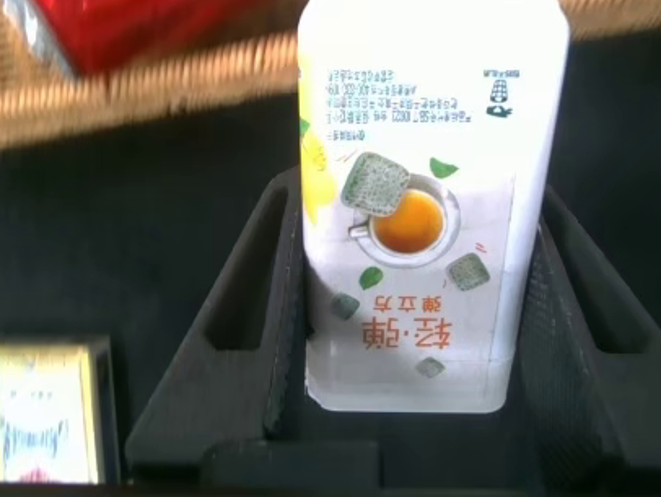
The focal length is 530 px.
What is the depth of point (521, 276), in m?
0.110
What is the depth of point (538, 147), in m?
0.098
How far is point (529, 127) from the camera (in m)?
0.096
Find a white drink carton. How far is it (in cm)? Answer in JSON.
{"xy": [432, 57], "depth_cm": 9.2}
